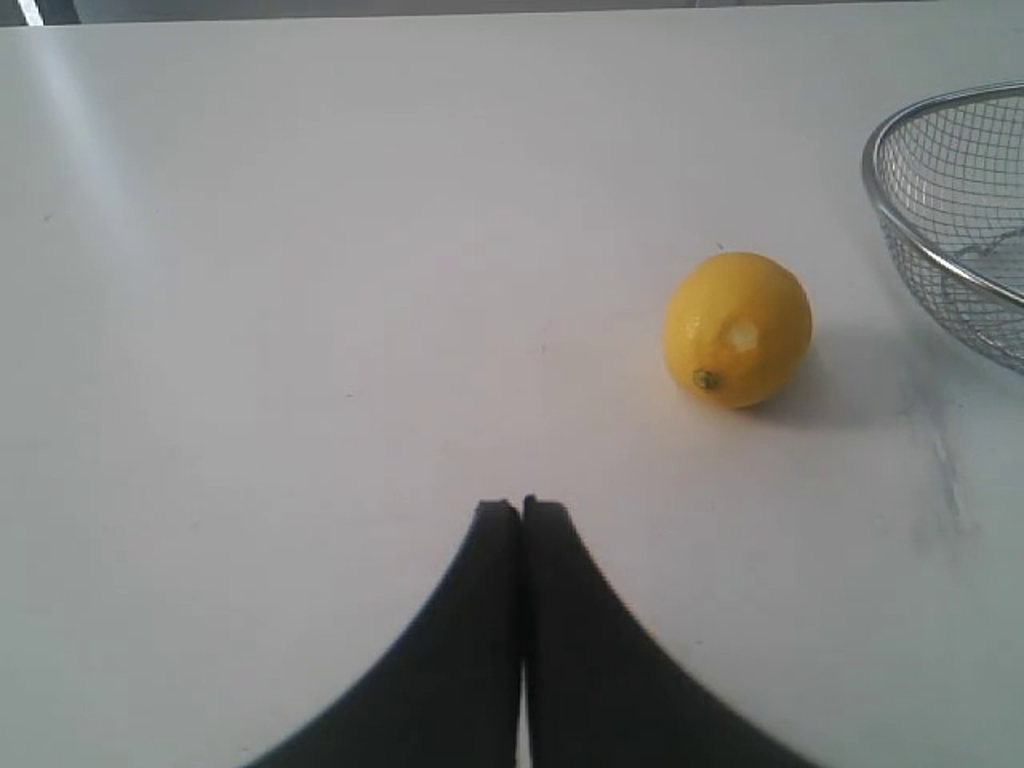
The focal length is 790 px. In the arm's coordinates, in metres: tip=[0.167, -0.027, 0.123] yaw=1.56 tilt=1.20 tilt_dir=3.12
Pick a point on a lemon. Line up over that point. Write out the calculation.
Lemon: at (736, 328)
Spot straight below the gripper: below the image
Gap right in the image ≈ 0.083 m
Gap up in the image ≈ 0.150 m
Image right, in the arm's axes = (cos(yaw), sin(yaw)) = (cos(1.56), sin(1.56)) = (0.011, 1.000)
Image up, in the arm's axes = (-sin(yaw), cos(yaw)) = (-1.000, 0.011)
Move = gap right · image right + gap up · image up = 0.083 · (0.011, 1.000) + 0.150 · (-1.000, 0.011) = (-0.149, 0.085) m
New position = tip + move = (0.167, -0.027) + (-0.149, 0.085) = (0.018, 0.058) m
Distance to move = √((-0.149)² + 0.085²) = 0.172 m
Lined up to begin with (within 0.02 m)? 0.172 ≥ 0.02, so no
